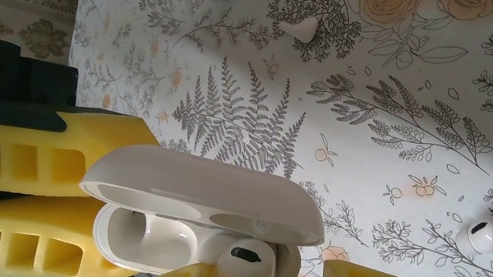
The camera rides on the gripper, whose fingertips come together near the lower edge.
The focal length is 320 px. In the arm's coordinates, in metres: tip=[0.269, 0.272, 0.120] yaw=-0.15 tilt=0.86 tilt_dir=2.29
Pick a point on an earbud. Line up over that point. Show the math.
Earbud: at (248, 269)
Where the gripper would land: (268, 275)
Offset right in the picture ≈ 0.003 m
Offset up in the picture ≈ 0.005 m
Picture right, in the arm's axes = (cos(yaw), sin(yaw)) = (cos(-0.15), sin(-0.15)) = (0.989, -0.149)
Picture up, in the arm's axes = (-sin(yaw), cos(yaw)) = (0.149, 0.989)
Move = offset right * picture right + offset up * picture up = 0.003 * (0.989, -0.149) + 0.005 * (0.149, 0.989) = (0.004, 0.004) m
Goal = tip + move = (0.269, 0.272) + (0.004, 0.004) = (0.273, 0.276) m
Distance to move = sqrt(0.004^2 + 0.004^2) = 0.006 m
Already lined up (within 0.02 m)? 0.006 < 0.02, so yes
